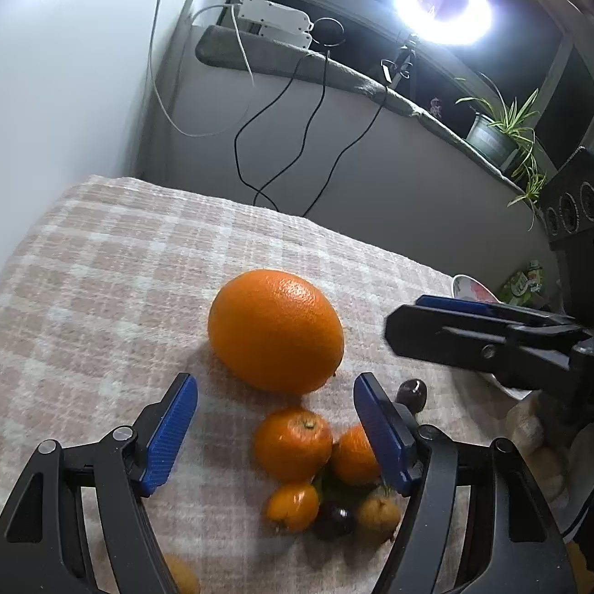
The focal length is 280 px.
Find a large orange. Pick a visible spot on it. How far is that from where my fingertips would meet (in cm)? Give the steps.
Where the fingertips would meet: at (275, 376), depth ≈ 13.1 cm
Large orange: at (274, 328), depth ≈ 12.8 cm
Ahead = object depth − fingertip depth = 12.8 − 13.1 = -0.3 cm
Right of the fingertips ≈ 0.0 cm
Down from the fingertips ≈ -2.3 cm
Total distance = √(ahead² + right² + down²) = √((-0.3)² + 0.0² + (-2.3)²) = 2.3 cm
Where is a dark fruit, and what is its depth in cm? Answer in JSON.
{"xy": [335, 520], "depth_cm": 10.4}
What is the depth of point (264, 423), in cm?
13.0
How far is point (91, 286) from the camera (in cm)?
15.9
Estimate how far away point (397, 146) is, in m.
0.47
